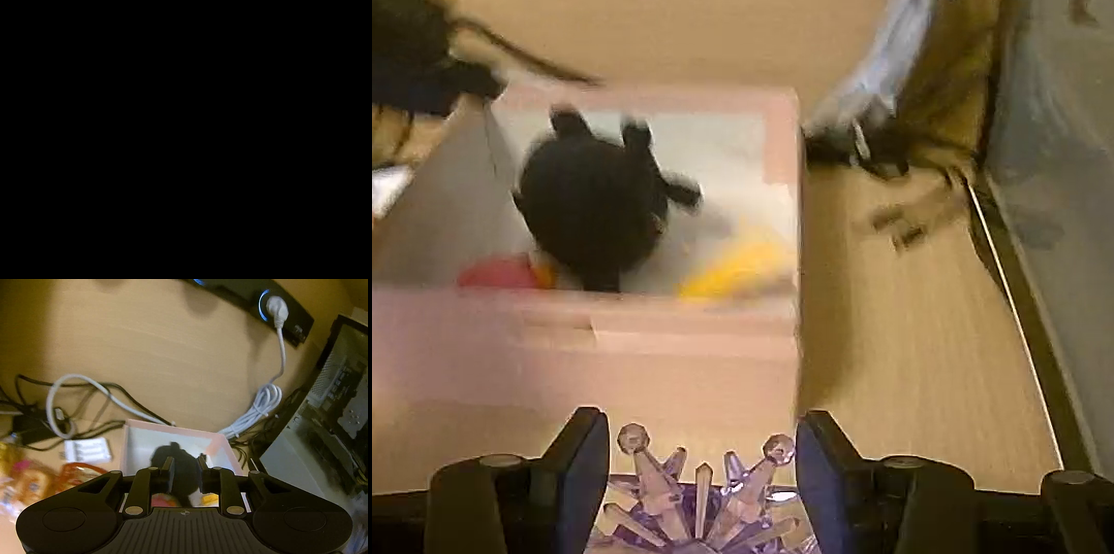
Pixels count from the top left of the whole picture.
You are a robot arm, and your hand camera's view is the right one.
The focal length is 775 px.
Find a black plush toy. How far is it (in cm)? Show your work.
Location: (592, 200)
Edges: (541, 251), (650, 134)
Size in pixels = √((650 − 541)² + (251 − 134)²) = 160 px
Physical size ≈ 8.4 cm
Depth = focal length × physical size ÷ size in pixels = 775 × 8.4 ÷ 160 = 40.7 cm
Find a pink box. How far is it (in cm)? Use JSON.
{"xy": [577, 350], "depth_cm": 30.6}
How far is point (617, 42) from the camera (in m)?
0.48
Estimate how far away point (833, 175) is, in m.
0.49
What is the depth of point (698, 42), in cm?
47.9
